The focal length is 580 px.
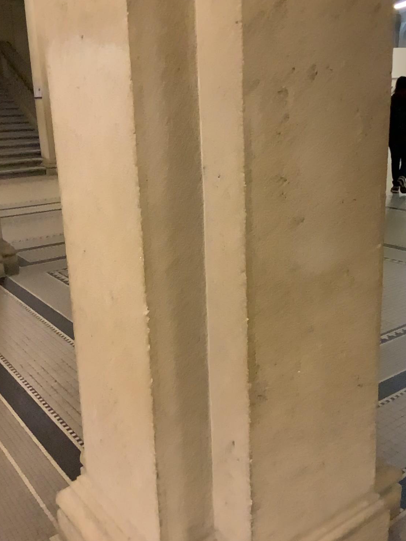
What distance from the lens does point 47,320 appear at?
428 cm

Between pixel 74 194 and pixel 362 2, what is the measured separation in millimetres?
979

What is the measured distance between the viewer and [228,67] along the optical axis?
132 centimetres

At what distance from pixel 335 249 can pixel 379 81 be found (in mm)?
479

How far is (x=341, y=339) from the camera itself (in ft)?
5.62

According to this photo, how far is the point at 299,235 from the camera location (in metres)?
1.50

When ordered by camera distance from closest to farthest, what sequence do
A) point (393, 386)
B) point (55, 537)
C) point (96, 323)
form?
point (96, 323) → point (55, 537) → point (393, 386)

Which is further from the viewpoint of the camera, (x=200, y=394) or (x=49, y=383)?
(x=49, y=383)

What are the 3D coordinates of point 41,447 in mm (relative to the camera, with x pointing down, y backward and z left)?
(813, -2771, 744)

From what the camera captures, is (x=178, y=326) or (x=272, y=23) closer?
(x=272, y=23)

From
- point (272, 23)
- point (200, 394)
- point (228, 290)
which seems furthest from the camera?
point (200, 394)

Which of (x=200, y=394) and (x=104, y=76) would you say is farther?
(x=200, y=394)

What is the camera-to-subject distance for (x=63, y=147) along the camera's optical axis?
1.79m

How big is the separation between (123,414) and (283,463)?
486mm

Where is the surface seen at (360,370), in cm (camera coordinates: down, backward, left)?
(31, -179, -48)

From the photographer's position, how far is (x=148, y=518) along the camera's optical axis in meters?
1.74

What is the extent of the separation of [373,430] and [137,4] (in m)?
2.20

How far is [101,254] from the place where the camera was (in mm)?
1677

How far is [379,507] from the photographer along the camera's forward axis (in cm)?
200

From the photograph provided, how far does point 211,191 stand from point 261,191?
5.1 inches

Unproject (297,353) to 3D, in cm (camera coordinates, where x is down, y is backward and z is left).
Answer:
(23, -159, -26)

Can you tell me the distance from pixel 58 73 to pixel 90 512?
1446mm

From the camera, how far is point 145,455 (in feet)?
5.51
